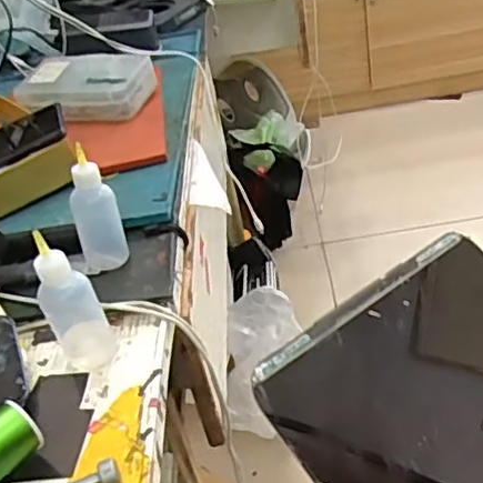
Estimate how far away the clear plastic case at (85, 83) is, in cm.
80.2
